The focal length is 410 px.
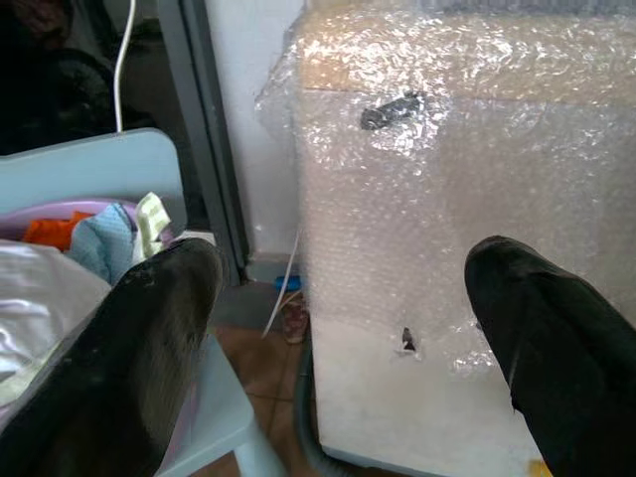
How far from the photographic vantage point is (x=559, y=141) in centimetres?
28.9

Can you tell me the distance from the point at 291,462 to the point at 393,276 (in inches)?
25.48

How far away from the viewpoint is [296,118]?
1.134 feet

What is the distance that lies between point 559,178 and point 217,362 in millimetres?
585

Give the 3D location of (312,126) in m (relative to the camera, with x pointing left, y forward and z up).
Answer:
(0.009, 0.342, 0.093)

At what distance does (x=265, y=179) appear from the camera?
1.04 m

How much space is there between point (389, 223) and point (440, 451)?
0.52m

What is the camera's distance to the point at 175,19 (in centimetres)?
79.3

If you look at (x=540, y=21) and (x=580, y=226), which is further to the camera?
(x=580, y=226)

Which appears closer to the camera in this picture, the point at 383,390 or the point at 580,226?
the point at 580,226

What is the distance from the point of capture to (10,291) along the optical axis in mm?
364

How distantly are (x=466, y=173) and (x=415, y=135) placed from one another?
5.0 cm

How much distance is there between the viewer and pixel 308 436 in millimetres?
863

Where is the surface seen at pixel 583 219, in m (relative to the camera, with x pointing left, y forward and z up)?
(-0.205, 0.317, 0.013)

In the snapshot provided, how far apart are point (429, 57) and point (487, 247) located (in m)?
0.23

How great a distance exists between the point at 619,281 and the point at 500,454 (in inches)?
16.50

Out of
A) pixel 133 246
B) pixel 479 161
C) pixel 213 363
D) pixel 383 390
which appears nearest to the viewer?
pixel 479 161

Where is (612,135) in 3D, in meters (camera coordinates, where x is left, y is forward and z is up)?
(-0.200, 0.280, 0.070)

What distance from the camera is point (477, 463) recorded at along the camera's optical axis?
0.68 meters

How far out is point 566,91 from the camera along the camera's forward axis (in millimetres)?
272

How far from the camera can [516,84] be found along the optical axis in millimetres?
277

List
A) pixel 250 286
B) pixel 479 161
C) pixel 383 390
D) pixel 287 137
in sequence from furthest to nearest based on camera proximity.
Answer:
pixel 250 286 > pixel 383 390 > pixel 287 137 > pixel 479 161

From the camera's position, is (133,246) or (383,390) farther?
(383,390)
